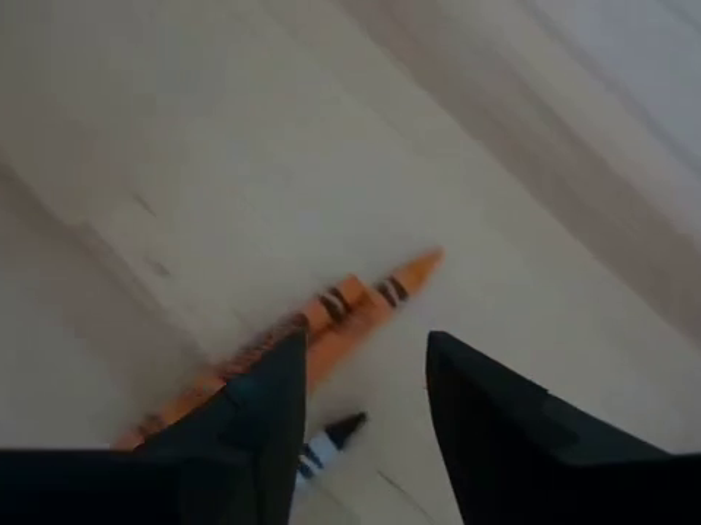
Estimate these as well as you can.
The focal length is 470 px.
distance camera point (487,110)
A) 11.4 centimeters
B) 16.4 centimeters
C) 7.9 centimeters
B
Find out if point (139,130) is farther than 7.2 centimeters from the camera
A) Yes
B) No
A
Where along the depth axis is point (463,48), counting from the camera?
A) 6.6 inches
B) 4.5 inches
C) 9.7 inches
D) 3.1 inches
A
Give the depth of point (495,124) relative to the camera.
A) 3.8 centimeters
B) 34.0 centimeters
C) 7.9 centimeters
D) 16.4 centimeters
D
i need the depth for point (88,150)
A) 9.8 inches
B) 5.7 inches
B
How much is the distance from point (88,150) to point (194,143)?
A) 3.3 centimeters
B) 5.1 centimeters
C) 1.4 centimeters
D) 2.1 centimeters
A
